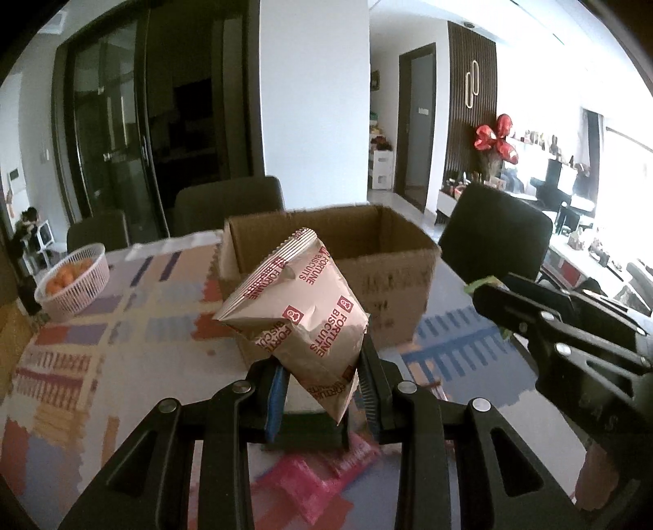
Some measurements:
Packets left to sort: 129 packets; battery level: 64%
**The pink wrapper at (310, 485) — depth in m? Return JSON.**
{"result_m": 0.164}

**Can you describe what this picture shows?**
A black gripper holds a small packet over a dining table with a colourful cloth, a cardboard box and a basket, in a bright home with dark chairs and a glass door.

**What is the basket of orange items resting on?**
The basket is resting on the table with the patterned cloth.

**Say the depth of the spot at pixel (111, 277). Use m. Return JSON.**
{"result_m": 0.483}

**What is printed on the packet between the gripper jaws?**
Red lettering and small red logos

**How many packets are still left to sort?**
129 packets

